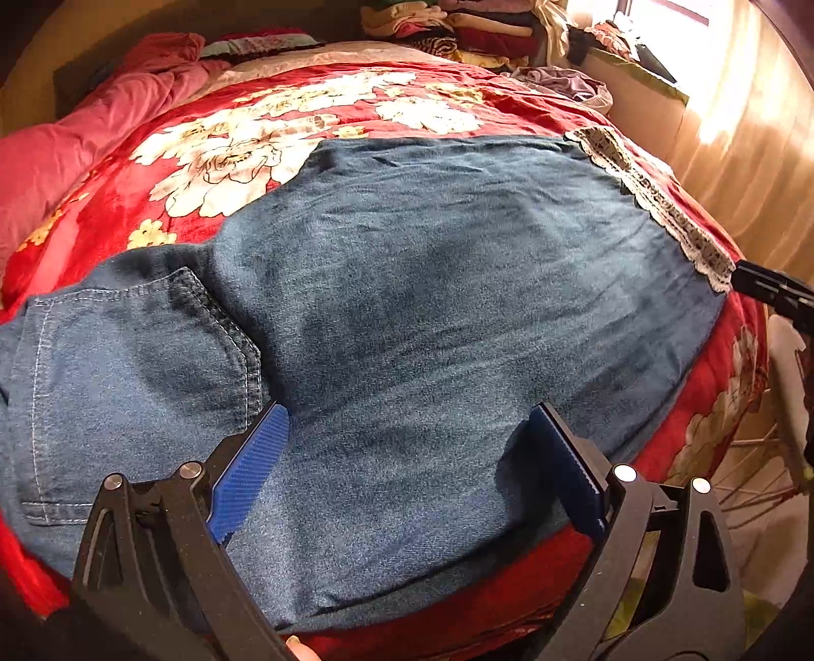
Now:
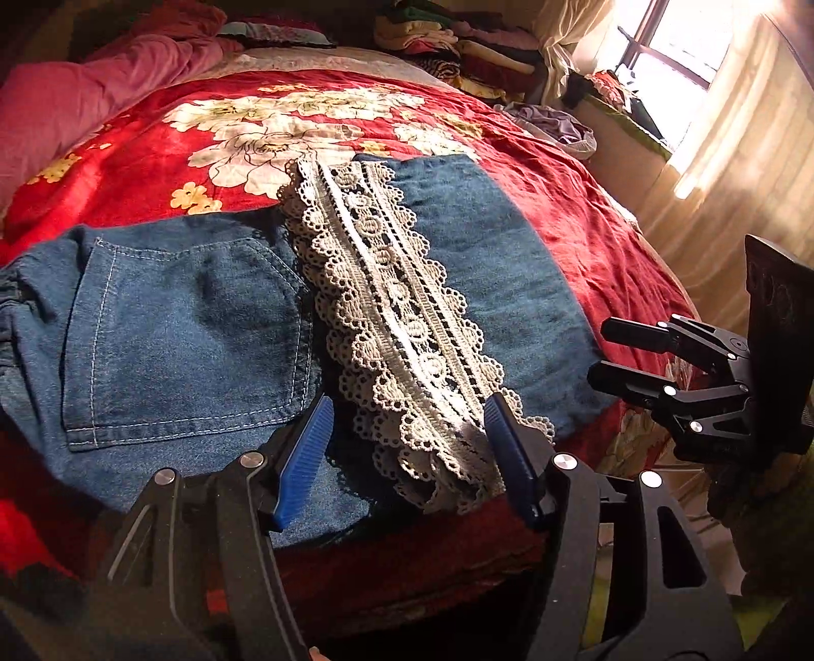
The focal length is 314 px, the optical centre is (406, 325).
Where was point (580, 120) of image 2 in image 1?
[590, 75]
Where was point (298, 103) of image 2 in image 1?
[271, 105]
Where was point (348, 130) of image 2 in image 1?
[321, 121]
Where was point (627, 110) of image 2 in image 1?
[634, 57]
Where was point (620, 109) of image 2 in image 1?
[628, 57]
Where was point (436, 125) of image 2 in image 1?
[428, 97]
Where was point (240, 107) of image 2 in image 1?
[209, 124]
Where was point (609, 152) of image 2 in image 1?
[626, 104]
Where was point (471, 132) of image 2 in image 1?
[470, 97]
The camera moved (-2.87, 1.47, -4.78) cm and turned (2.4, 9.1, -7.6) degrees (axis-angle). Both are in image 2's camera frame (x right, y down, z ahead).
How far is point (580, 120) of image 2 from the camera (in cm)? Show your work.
In image 1: (590, 75)
Lens distortion: too large to triangulate
Depth by eye ≈ 132.7 cm
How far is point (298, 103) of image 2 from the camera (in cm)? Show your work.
In image 1: (271, 105)
Lens distortion: too large to triangulate
Depth by eye ≈ 31.0 cm
